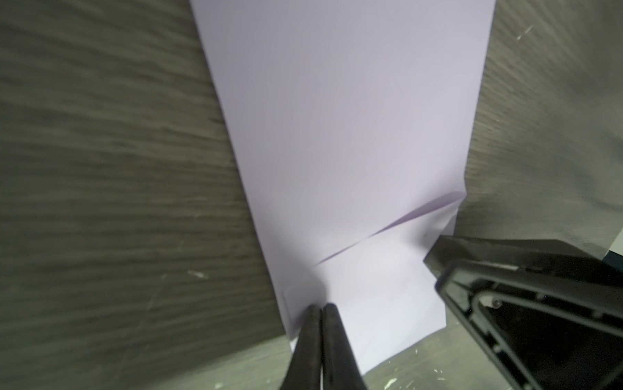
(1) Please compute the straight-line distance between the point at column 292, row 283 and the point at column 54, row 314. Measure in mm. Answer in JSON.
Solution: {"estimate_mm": 60}
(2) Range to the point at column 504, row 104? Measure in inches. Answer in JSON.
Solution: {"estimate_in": 4.0}
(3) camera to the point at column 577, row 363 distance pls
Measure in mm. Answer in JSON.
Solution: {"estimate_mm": 87}
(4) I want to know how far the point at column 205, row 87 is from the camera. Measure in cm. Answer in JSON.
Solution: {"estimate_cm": 5.2}
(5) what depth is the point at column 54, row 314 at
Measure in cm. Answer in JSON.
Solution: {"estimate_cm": 5.7}
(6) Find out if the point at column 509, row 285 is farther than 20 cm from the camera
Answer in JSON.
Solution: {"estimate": false}
